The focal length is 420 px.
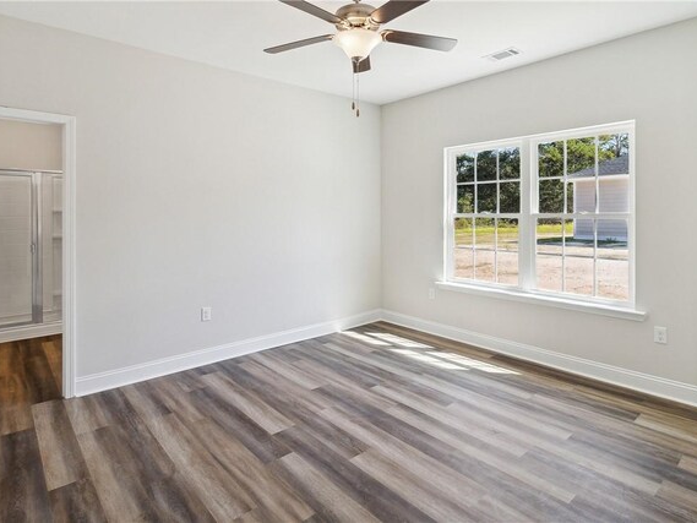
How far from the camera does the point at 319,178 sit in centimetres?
482

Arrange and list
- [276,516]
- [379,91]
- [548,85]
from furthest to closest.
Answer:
[379,91] > [548,85] > [276,516]

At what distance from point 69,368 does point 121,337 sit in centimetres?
43

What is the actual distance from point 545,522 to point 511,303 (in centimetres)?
253

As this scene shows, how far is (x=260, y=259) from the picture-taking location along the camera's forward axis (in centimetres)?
435

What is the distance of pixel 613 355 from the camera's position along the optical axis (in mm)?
3542

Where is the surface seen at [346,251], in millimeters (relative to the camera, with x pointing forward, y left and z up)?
(5157, 32, 121)

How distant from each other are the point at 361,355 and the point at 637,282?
2467mm

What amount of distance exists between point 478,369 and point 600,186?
1916 mm

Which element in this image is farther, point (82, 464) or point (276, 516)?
point (82, 464)

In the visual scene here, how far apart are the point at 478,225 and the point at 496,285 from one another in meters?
0.68

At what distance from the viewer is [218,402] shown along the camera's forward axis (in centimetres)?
317

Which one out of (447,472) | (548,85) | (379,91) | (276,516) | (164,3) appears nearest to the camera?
(276,516)

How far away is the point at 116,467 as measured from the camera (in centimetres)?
233

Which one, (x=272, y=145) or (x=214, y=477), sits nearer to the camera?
(x=214, y=477)

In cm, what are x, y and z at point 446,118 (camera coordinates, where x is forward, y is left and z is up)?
(466, -109, 160)

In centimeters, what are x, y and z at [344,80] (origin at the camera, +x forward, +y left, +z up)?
(436, 4, 190)

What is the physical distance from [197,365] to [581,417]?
3224 millimetres

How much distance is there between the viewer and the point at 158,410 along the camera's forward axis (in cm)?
303

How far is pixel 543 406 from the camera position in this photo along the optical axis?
3113mm

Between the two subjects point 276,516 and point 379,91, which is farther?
point 379,91

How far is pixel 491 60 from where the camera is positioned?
3.79m

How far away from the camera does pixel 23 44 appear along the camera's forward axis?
296 cm
